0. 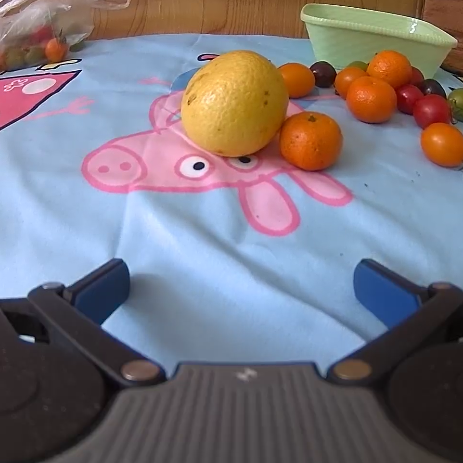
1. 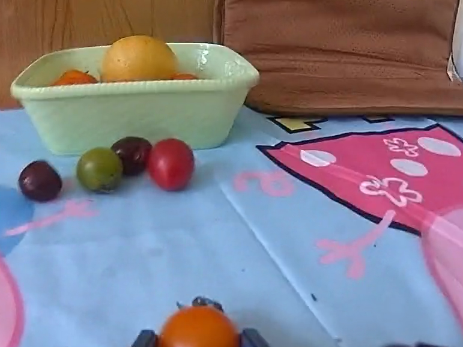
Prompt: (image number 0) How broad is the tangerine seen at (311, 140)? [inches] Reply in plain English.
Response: It's about 1.4 inches across.

